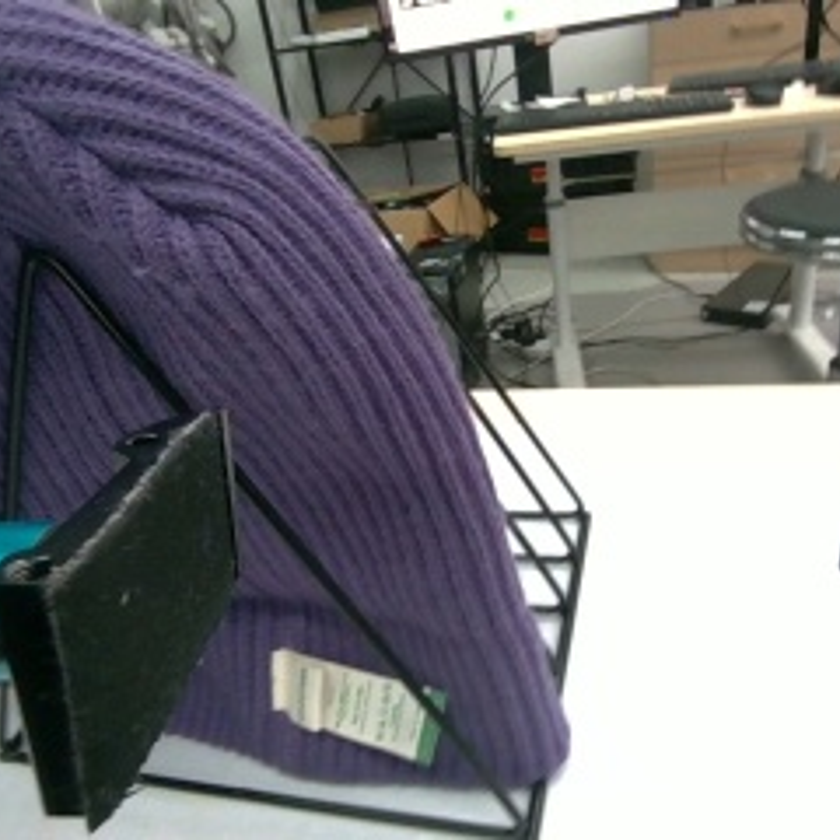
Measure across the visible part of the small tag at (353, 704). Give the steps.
Actual size ≈ 2.1 cm
Edge pixels: (343, 737), (363, 674)
Size in the image = √((363 − 343)² + (737 − 674)²) = 66 px
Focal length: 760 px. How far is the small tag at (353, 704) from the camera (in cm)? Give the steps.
Distance = focal length × actual size / size in the image = 760 × 2.1 / 66 = 24.2 cm
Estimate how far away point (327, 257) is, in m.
0.160
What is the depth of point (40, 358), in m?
0.179
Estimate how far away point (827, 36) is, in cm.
213.1
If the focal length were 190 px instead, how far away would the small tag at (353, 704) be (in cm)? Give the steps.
Distance = focal length × actual size / size in the image = 190 × 2.1 / 66 = 6.0 cm
